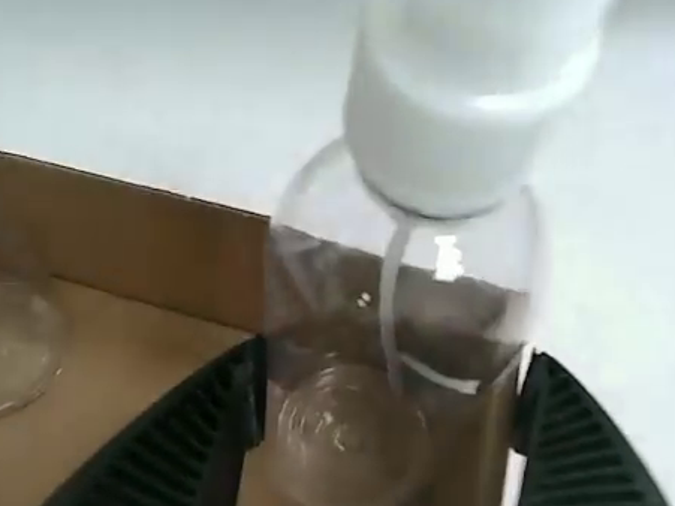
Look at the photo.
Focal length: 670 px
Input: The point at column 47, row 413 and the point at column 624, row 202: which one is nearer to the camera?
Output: the point at column 47, row 413
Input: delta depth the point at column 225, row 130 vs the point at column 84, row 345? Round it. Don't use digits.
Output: five centimetres
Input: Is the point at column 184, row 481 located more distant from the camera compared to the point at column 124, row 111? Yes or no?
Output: no
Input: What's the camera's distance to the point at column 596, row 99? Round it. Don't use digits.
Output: twenty-six centimetres
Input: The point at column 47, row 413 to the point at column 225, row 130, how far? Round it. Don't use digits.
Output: eleven centimetres
